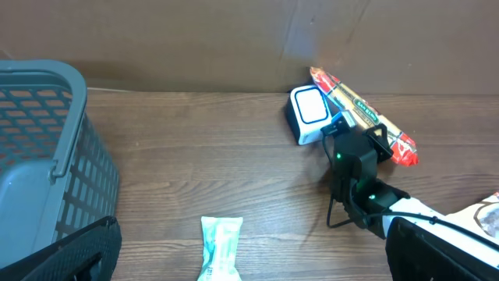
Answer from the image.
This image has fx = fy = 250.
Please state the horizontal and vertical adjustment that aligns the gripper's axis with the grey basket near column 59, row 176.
225 millimetres left / 95 millimetres down
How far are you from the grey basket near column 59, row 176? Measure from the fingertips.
roughly 300 millimetres
